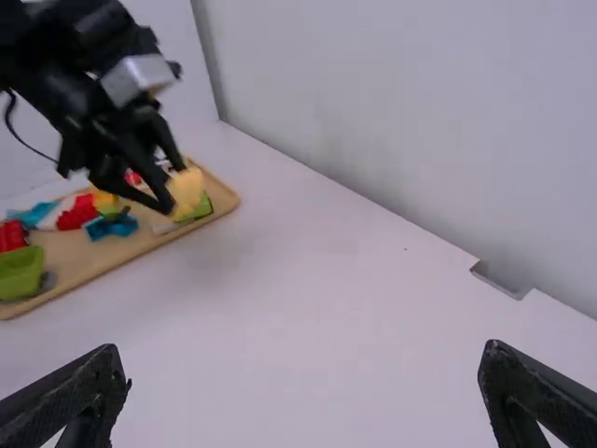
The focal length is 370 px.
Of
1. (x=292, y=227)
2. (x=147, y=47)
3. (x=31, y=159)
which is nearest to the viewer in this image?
(x=147, y=47)

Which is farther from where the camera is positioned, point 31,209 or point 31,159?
point 31,159

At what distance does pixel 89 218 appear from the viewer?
23.41 inches

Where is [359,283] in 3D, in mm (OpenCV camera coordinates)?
(74, 68, 453)

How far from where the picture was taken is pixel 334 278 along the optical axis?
1.515 feet

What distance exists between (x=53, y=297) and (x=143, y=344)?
0.552ft

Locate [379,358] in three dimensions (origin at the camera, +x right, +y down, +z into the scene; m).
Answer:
(0.080, 0.132, 0.369)

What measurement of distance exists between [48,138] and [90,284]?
384mm

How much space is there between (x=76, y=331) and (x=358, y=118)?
1.566 feet

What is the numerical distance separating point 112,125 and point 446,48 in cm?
35.2

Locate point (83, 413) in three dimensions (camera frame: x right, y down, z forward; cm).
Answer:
(-4.8, 4.1, 8.1)

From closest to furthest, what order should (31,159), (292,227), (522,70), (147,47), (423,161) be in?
(147,47), (522,70), (423,161), (292,227), (31,159)

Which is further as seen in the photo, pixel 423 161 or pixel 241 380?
pixel 423 161

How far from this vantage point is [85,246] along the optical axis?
55.9 cm

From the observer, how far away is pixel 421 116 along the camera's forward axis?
0.47 m

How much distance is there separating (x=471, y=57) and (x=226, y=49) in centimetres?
55.3

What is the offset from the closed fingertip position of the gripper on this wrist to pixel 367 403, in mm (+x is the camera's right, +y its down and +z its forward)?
(61, 126, 239)

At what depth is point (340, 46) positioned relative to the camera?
521mm

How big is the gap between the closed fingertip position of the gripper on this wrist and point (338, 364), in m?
0.29

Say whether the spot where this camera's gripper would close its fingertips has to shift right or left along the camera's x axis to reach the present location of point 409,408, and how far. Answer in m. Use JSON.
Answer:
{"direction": "right", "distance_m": 0.098}

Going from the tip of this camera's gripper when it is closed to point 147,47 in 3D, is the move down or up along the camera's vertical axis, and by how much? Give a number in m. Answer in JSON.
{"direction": "up", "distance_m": 0.181}

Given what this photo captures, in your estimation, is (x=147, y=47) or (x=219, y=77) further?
(x=219, y=77)

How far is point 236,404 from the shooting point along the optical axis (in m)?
0.35

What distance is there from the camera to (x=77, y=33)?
316 millimetres

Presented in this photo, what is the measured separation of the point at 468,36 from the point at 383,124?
6.54 inches

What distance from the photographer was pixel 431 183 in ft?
1.66

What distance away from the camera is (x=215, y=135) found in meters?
0.85
